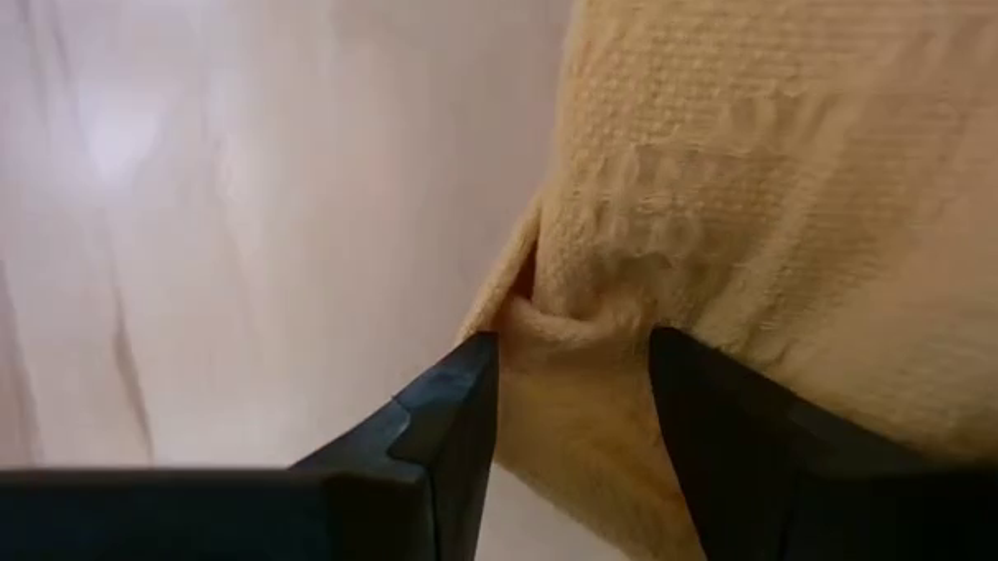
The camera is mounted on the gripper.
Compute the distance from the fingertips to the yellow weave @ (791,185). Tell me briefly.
The yellow weave @ (791,185) sits 5.1cm from the gripper's fingertips.
